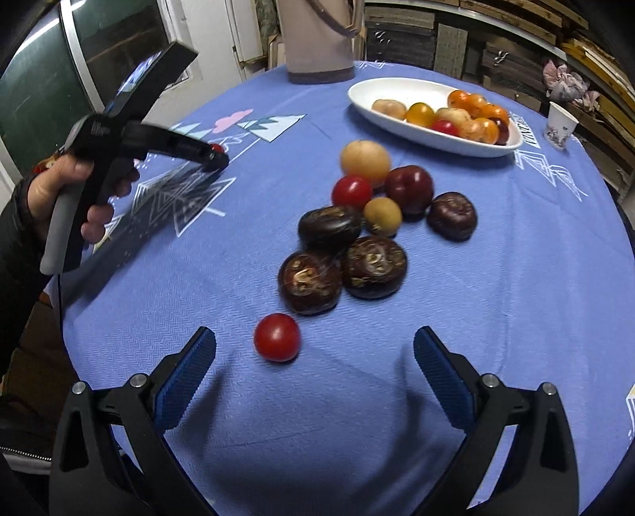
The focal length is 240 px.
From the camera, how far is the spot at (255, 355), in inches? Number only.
5.5
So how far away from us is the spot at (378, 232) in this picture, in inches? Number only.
6.7
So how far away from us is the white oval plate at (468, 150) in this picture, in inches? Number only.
7.8
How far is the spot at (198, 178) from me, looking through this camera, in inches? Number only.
10.1
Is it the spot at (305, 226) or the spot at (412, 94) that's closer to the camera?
spot at (305, 226)
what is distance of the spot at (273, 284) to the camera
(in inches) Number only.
6.6
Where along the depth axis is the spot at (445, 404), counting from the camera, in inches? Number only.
2.9
